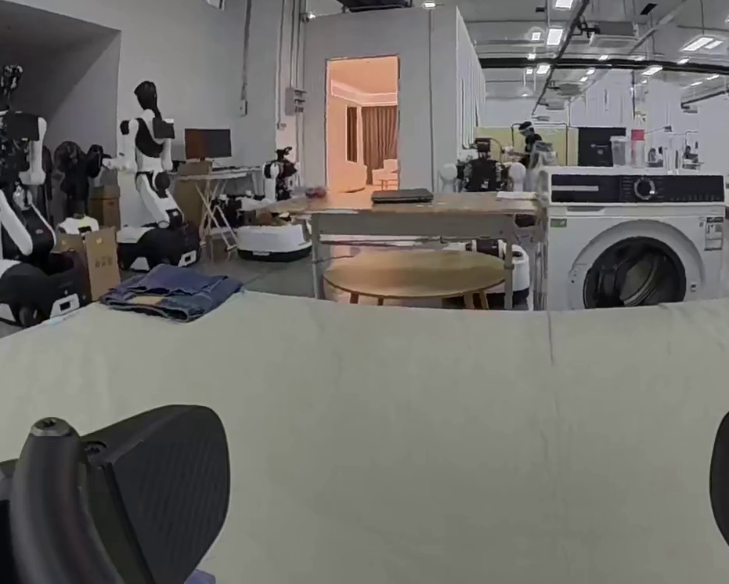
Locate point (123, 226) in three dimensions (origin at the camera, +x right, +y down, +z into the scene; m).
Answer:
(-2.689, -0.582, 4.538)

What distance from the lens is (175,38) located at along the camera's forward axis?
4710mm

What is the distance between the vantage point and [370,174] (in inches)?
287.39

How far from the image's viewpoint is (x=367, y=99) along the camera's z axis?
6823 millimetres

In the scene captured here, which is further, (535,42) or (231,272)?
(535,42)

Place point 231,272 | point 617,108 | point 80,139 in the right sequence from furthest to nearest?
point 617,108
point 80,139
point 231,272

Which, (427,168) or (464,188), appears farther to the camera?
(427,168)

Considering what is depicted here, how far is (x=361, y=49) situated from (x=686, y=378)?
6.490 meters

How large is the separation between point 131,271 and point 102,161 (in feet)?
3.199

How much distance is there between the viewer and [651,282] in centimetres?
123.1

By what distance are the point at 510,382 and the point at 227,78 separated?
6.347 m

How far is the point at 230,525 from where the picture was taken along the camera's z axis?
383 mm

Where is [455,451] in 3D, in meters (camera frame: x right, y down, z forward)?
(0.094, 0.182, 0.482)

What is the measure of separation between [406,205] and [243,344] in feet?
2.960

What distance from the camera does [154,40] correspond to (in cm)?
442.4

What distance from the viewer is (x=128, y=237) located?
3439 millimetres

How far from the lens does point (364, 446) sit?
19.90 inches

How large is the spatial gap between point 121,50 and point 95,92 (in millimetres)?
564

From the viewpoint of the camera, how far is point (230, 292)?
1.071 m

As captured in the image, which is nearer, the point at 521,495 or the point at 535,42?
the point at 521,495

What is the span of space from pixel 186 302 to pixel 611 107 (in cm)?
814.6

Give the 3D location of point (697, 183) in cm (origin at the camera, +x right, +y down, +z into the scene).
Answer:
(99.8, -29.2, 105.7)

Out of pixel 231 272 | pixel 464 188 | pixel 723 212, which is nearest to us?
pixel 723 212
